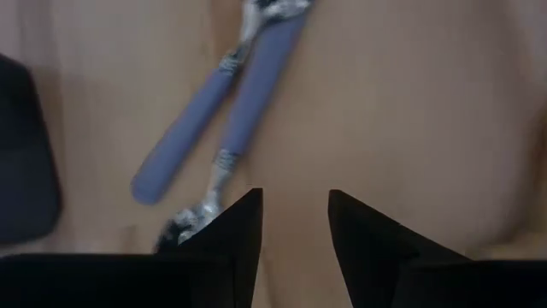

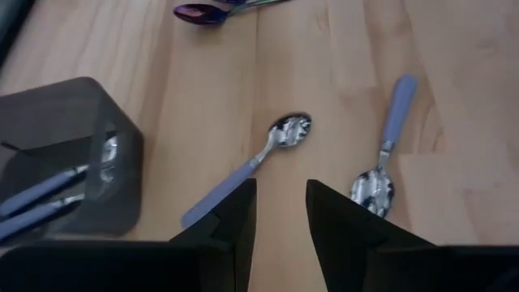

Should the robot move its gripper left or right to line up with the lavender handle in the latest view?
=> right
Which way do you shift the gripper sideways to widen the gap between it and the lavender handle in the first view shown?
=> right
